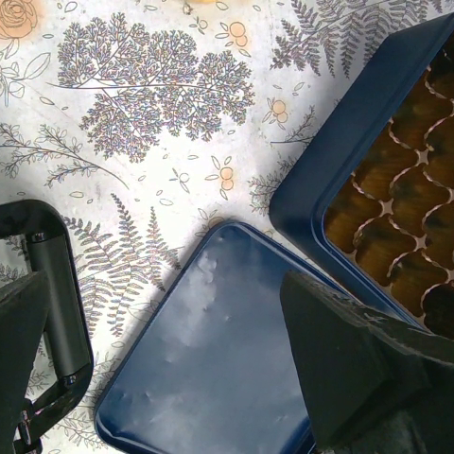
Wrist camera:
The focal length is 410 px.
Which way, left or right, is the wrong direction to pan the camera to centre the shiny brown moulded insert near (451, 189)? left
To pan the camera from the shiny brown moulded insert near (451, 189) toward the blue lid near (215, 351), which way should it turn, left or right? left
